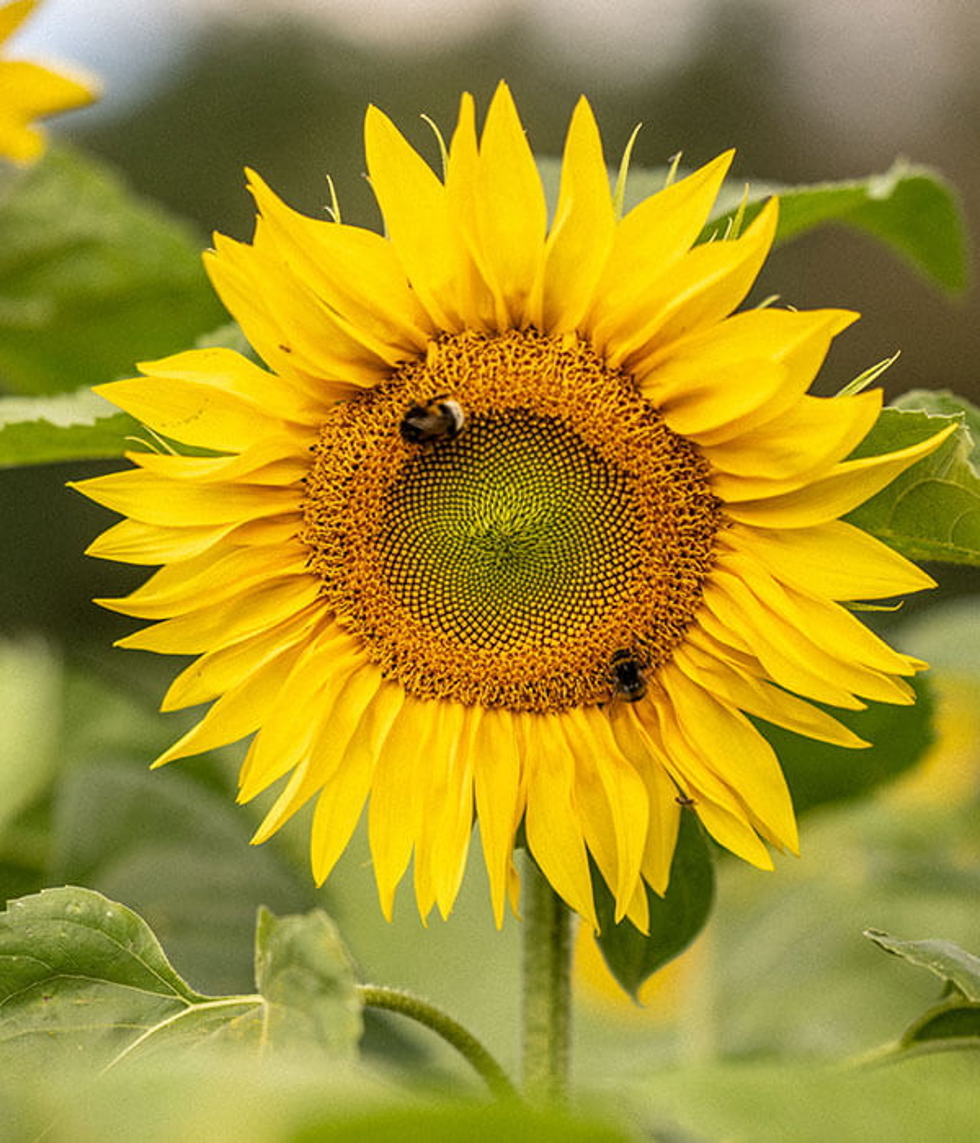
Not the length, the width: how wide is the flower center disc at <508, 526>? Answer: In reality, the flower center disc at <508, 526> is 9.8 cm wide.
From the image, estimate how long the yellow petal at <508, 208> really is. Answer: The longest side of the yellow petal at <508, 208> is approximately 5.2 cm.
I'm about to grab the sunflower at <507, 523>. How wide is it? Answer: The width of the sunflower at <507, 523> is 18.9 cm.
